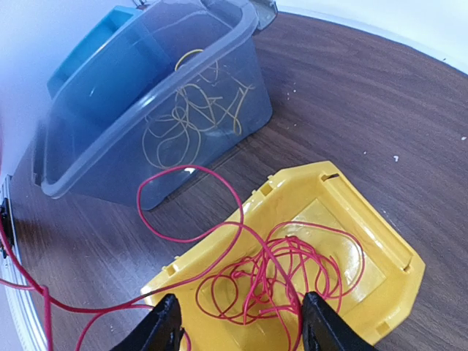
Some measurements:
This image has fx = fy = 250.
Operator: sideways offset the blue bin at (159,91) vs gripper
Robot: 54 mm left
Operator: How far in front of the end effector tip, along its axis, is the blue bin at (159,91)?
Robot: ~102 mm
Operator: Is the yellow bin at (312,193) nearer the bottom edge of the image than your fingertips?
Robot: No
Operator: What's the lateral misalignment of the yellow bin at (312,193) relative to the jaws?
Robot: 62 mm right
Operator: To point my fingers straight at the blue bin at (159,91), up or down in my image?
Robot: Up
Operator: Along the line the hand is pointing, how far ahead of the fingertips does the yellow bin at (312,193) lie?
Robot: ~118 mm
